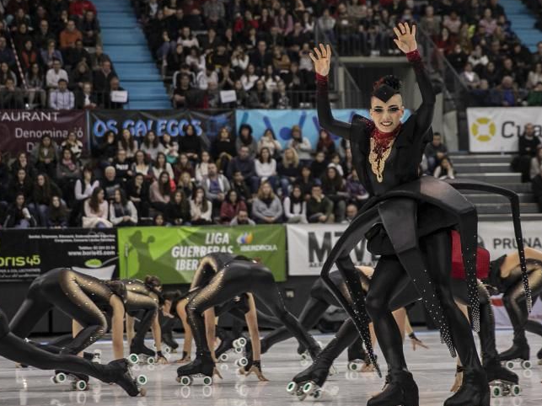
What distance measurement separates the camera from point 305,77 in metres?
22.1

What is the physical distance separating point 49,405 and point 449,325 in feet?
11.6

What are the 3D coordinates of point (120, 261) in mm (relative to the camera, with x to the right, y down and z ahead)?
(-2570, 999, 17544)

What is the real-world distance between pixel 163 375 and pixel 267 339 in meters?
1.49

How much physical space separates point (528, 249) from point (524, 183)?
37.3 feet

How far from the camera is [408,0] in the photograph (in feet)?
82.7

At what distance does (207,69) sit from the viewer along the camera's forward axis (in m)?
21.9

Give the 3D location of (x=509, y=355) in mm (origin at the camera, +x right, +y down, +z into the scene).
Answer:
(2521, 1617, 10748)

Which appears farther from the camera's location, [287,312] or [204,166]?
[204,166]

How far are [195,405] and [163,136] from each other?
1236 centimetres

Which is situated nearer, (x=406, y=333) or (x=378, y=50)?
(x=406, y=333)

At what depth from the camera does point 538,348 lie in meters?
13.9

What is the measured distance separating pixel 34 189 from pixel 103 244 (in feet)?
5.35

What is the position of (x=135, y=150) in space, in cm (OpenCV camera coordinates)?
(-258, -100, 1960)

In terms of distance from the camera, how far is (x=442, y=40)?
24.3 metres

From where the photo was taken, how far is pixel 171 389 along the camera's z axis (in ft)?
30.6

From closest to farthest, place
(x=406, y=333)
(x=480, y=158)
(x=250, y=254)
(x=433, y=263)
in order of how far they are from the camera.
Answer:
(x=433, y=263), (x=406, y=333), (x=250, y=254), (x=480, y=158)

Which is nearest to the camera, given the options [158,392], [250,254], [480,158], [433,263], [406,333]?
[433,263]

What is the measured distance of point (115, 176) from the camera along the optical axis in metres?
18.8

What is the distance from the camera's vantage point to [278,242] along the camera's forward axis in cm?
1812

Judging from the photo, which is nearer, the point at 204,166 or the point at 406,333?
the point at 406,333

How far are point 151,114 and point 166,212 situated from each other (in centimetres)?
246

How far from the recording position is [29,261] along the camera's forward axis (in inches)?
681
